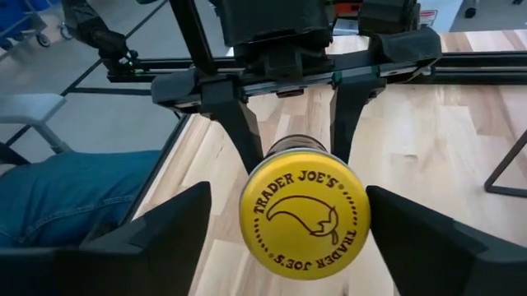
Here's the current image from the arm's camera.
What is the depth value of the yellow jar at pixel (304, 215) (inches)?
Around 3.7 inches
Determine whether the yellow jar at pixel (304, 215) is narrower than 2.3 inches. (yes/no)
Yes
